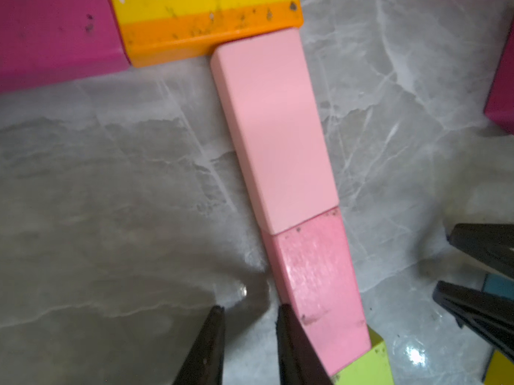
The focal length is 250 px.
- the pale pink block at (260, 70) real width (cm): 3.1
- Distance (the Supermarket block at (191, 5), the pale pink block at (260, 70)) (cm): 2.6
